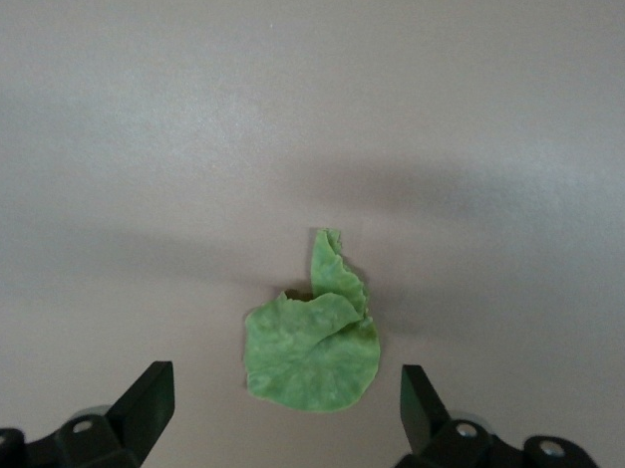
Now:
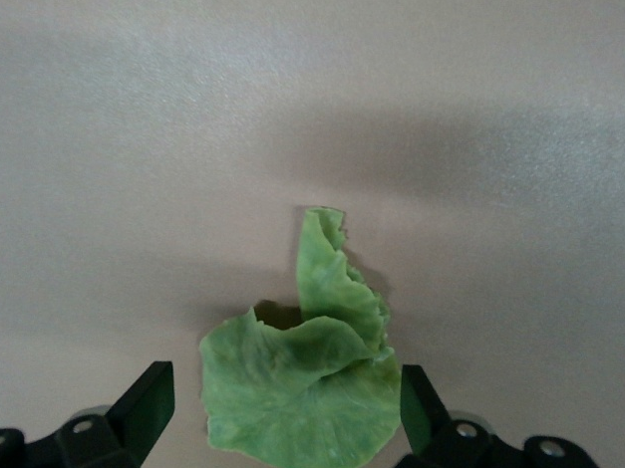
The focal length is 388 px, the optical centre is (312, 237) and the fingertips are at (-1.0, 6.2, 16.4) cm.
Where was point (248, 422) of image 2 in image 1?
[277, 374]
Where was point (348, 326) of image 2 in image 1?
[345, 299]
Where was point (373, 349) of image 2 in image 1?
[360, 315]
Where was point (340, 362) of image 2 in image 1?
[340, 324]
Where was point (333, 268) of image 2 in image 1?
[334, 265]
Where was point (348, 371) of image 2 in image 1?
[344, 332]
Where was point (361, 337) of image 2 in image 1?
[353, 306]
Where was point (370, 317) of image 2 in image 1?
[357, 296]
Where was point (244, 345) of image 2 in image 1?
[277, 316]
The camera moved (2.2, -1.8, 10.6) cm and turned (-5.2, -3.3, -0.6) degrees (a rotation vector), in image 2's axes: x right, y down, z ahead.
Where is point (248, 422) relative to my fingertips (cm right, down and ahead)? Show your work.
Match in image 1: (277, 374)
Lens distortion: small
Without the rotation = (277, 374) rotated by (5.2, 3.3, 0.6) degrees = (299, 335)
Parallax in y = 335 - 422 = -87 px
Pixels from centre = 335 - 237 = 98 px
Depth = (focal length × move down - pixels from centre × move ahead) / parallax = (388 × (-1.8) - 98 × 10.6) / (-87) = (-698.4 - 1038.8) / (-87) = -1737.2 / (-87) = 20.0 cm
Right of the camera ≈ -3.3 cm
Down from the camera ≈ 9.7 cm
Offset = (right, down, depth) - fingertips = (-3.3, 9.7, 20.0) - (-1.0, 6.2, 16.4) = (-2.3, 3.5, 3.6) cm
Between the fingers? no
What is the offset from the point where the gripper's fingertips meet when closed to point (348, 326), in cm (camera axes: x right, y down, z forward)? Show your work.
Match in image 1: (345, 299)
Lens distortion: small
Without the rotation = (345, 299) rotated by (5.2, 3.3, 0.6) degrees = (367, 264)
Parallax in y = 264 - 326 = -62 px
Pixels from centre = 264 - 237 = 27 px
Depth = (focal length × move down - pixels from centre × move ahead) / parallax = (388 × (-1.8) - 27 × 10.6) / (-62) = (-698.4 - 286.2) / (-62) = -984.6 / (-62) = 15.9 cm
Right of the camera = (x - centre x) × depth / focal length = (348 - 312) × 15.9 / 388 = 1.5 cm
Down from the camera = (y - centre y) × depth / focal length = (326 - 237) × 15.9 / 388 = 3.6 cm
Offset = (right, down, depth) - fingertips = (1.5, 3.6, 15.9) - (-1.0, 6.2, 16.4) = (2.5, -2.6, -0.5) cm
Between the fingers? no
